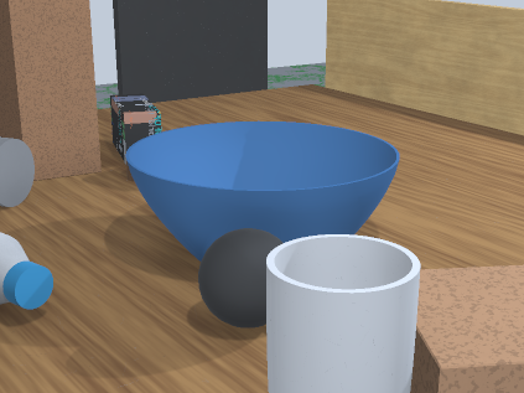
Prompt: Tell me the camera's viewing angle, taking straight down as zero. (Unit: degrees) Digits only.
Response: 72

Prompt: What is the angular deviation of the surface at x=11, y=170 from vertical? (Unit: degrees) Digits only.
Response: 0

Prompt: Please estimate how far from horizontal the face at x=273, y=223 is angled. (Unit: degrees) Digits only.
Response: 63

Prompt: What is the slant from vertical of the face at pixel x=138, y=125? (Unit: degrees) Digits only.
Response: 0

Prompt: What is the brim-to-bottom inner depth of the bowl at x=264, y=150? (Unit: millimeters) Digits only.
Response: 82

